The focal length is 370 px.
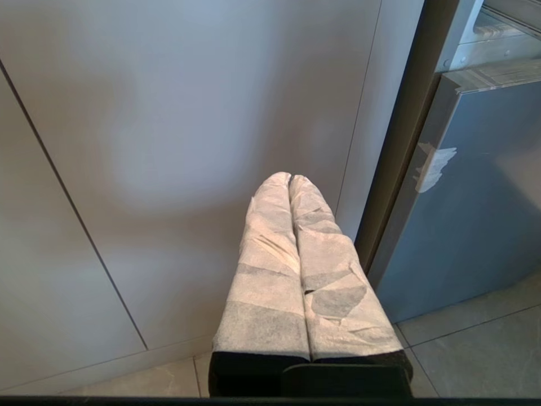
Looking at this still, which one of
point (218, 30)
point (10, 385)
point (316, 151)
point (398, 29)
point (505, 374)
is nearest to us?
point (218, 30)

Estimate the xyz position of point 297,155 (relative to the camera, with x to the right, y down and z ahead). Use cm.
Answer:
(4.3, -7.9, 61.6)

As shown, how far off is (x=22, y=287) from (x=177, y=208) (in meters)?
0.302

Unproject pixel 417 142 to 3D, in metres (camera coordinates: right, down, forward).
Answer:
(0.251, -0.103, 0.642)

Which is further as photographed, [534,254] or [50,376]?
[534,254]

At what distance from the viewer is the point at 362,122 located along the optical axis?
61.7cm

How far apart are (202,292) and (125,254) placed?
225 millimetres

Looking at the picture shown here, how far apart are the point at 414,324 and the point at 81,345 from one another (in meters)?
0.927

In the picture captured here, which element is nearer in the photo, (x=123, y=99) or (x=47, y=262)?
(x=123, y=99)

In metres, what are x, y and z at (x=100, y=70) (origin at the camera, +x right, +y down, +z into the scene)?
(-0.195, -0.151, 0.415)

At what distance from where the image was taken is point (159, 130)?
49.4 centimetres

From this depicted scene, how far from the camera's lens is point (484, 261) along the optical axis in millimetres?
990

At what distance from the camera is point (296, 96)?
533 mm

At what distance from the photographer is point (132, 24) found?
39.3 centimetres

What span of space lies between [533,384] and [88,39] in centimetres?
130.2

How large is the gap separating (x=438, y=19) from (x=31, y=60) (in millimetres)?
522

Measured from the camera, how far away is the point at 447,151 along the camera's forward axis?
0.603 metres

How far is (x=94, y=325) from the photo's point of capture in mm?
764

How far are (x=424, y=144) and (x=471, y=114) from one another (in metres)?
0.084

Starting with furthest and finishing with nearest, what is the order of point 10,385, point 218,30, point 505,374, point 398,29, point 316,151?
point 505,374 > point 10,385 > point 316,151 > point 398,29 > point 218,30

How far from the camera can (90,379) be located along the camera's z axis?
3.047 feet

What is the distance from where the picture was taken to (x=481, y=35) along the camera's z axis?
554 millimetres

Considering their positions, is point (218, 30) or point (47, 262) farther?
point (47, 262)
